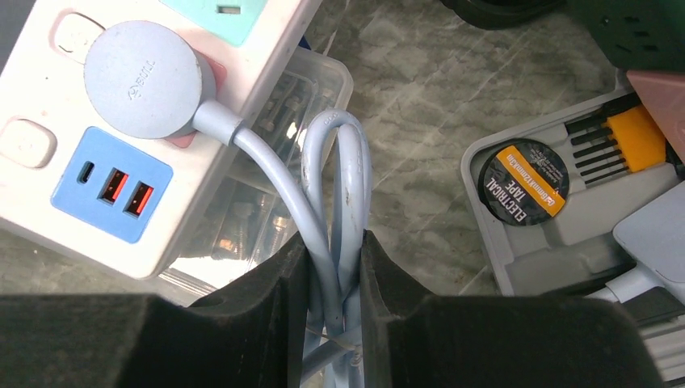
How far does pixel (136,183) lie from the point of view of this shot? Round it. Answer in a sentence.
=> I'd say 13 centimeters.
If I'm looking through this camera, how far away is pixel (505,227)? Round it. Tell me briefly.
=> 19 centimeters.
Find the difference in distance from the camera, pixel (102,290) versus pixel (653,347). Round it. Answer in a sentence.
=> Pixel (102,290) sits 4 centimeters further back.
